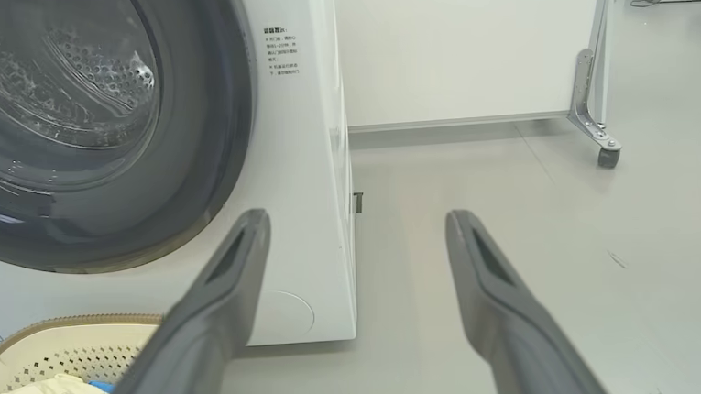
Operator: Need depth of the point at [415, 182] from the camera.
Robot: 1.112 metres
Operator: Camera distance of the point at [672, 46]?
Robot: 1.866 metres
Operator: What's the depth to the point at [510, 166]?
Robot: 1.136 metres
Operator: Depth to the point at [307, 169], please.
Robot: 0.510 metres
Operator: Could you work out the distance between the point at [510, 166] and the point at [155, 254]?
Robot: 0.895 metres
